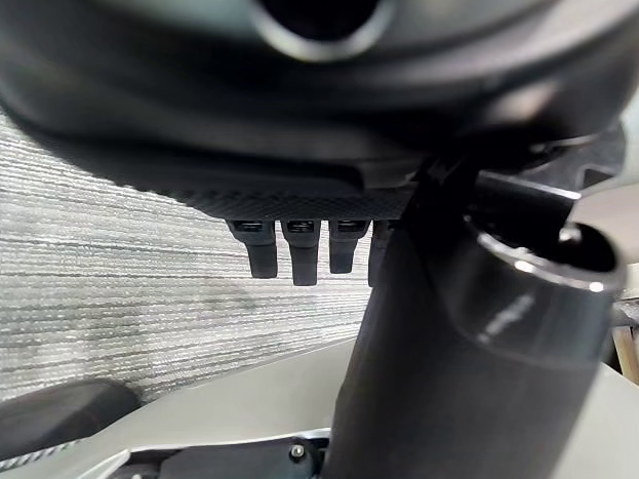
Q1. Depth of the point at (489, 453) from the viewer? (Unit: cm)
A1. 5.8 cm.

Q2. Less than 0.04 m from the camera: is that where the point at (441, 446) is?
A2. No.

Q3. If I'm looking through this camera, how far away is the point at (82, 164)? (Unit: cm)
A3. 6.6 cm.

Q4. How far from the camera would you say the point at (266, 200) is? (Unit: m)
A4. 0.077 m.

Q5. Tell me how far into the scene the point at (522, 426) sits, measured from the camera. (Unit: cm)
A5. 5.5 cm.

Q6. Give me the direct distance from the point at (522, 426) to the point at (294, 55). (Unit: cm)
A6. 7.4 cm.

